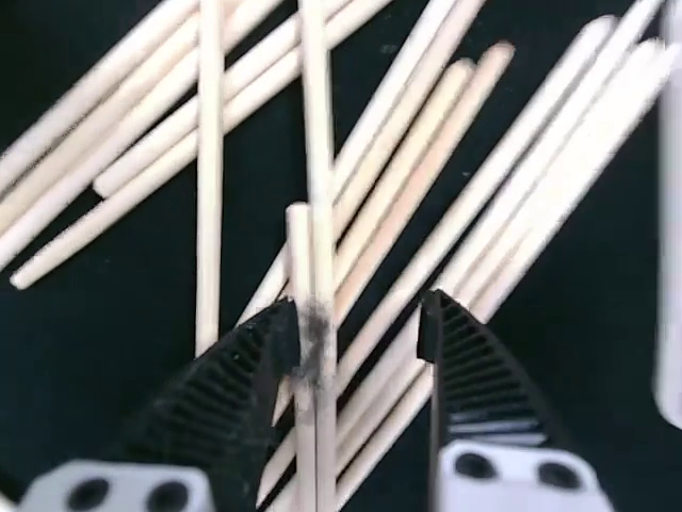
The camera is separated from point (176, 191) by 12.7 cm.
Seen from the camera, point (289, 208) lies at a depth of 13.0 cm.
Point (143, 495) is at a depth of 7.1 cm.
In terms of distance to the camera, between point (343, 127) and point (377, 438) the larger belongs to point (377, 438).
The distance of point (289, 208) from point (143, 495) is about 7.7 cm.
